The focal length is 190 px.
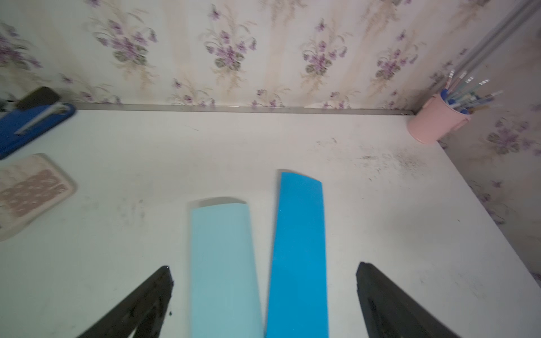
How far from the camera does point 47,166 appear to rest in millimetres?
369

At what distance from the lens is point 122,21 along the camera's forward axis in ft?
1.147

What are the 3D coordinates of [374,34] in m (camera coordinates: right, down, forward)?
(0.263, -0.305, 0.466)

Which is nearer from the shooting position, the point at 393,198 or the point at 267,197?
the point at 267,197

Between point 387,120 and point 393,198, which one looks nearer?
point 393,198

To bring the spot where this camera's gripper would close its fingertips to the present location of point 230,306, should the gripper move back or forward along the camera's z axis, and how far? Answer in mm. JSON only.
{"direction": "forward", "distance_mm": 212}

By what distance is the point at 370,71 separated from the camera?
21.57 inches

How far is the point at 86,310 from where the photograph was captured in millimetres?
278

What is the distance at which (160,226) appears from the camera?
351 millimetres

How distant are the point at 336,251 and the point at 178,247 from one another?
30.1cm

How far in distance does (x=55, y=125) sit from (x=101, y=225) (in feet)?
0.853

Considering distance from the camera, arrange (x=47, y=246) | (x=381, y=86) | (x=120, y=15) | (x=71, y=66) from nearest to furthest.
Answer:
(x=47, y=246)
(x=120, y=15)
(x=71, y=66)
(x=381, y=86)

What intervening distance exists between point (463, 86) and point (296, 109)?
47.2 cm

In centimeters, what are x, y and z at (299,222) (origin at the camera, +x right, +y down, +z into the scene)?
(6.6, 10.8, 39.4)

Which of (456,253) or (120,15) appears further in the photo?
(456,253)

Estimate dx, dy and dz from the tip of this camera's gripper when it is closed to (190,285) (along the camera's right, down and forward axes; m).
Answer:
(-0.126, 0.133, 0.218)

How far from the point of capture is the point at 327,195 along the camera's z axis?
0.440 meters

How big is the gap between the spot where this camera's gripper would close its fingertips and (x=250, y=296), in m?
0.272

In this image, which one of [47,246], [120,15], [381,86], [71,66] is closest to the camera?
[47,246]

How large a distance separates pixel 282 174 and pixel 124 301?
0.378m

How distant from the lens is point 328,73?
0.531 m

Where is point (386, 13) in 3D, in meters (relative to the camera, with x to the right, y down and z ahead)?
(0.271, -0.327, 0.432)

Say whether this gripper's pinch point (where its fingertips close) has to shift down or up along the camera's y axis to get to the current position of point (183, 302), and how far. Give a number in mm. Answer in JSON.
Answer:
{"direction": "down", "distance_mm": 152}

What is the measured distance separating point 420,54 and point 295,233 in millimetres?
577

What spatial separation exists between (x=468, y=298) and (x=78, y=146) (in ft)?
2.786

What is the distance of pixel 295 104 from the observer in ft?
1.936

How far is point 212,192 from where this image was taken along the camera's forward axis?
401 millimetres
